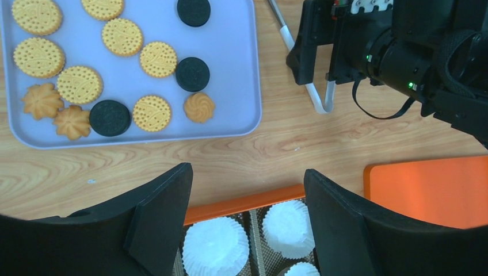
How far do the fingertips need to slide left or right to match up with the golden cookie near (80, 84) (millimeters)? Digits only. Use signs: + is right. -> -210
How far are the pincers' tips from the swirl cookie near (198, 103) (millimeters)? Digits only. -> 216
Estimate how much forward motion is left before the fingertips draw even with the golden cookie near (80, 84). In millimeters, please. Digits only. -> 162
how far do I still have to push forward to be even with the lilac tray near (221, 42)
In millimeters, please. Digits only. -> 257
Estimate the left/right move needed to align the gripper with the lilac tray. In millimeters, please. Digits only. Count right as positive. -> -44
